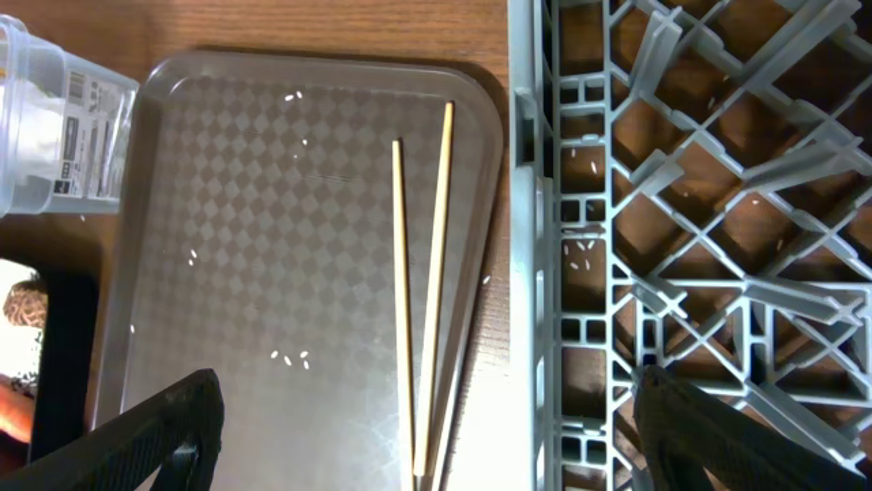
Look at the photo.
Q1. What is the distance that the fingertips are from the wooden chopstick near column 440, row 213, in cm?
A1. I estimate 19.5cm.

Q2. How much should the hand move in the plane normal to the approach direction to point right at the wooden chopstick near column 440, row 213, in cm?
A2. Move the gripper 0.4cm to the right and 2.9cm down.

